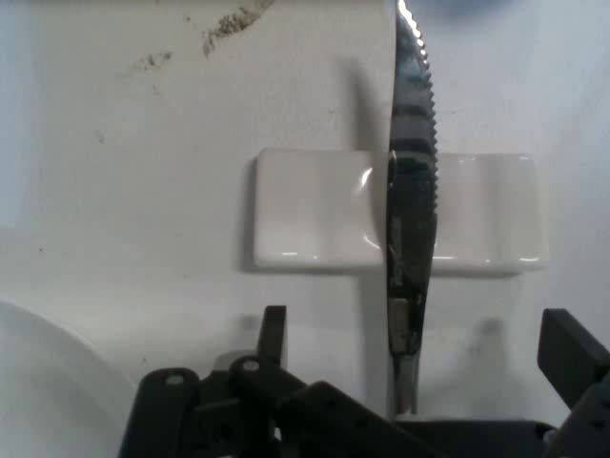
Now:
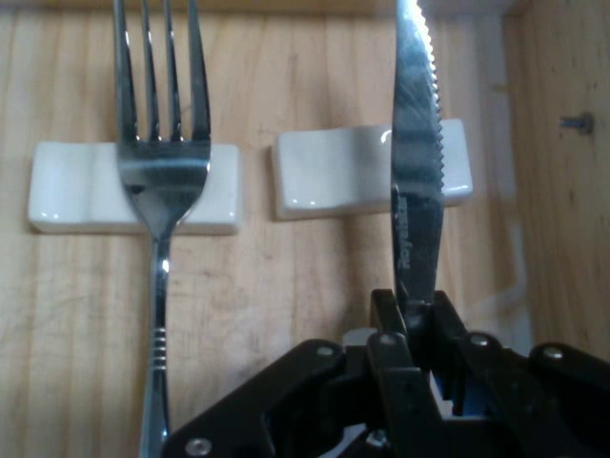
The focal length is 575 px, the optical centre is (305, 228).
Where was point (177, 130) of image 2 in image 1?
out of view
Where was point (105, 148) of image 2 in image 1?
out of view
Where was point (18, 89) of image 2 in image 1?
out of view
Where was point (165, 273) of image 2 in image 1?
out of view
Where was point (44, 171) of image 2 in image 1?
out of view
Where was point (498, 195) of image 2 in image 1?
out of view
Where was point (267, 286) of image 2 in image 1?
out of view
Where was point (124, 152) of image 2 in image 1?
out of view
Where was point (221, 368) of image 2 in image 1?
out of view
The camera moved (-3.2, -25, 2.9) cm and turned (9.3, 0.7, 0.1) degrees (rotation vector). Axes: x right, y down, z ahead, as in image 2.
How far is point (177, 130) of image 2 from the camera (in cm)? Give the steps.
In image 1: out of view, so can't triangulate
Depth ≈ 21.1 cm
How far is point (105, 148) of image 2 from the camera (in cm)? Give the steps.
In image 1: out of view, so can't triangulate
Depth ≈ 21.5 cm
